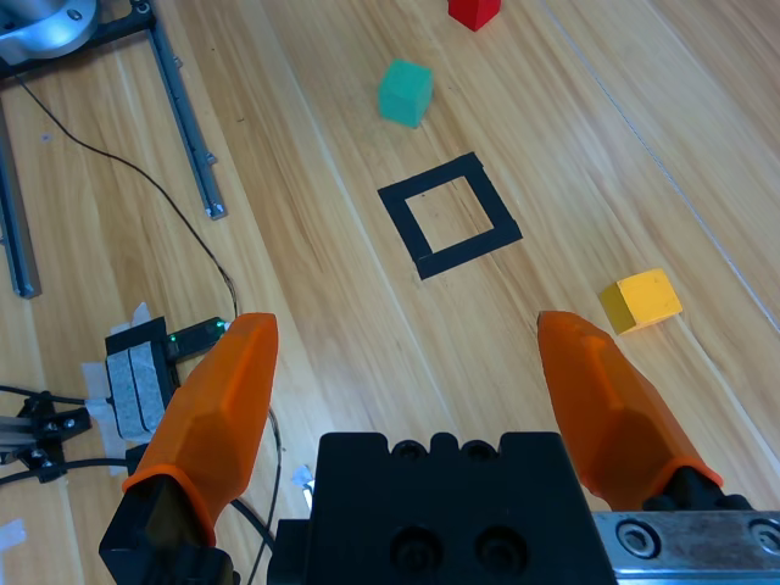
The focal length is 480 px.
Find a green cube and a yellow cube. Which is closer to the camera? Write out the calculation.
Green cube: pixel (407, 84), depth ≈ 44.7 cm
Yellow cube: pixel (642, 299), depth ≈ 37.6 cm
Comparison: 37.6 < 44.7
Closer to the camera: yellow cube
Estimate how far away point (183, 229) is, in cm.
45.9
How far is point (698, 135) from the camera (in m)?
0.461
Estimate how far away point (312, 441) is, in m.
0.393
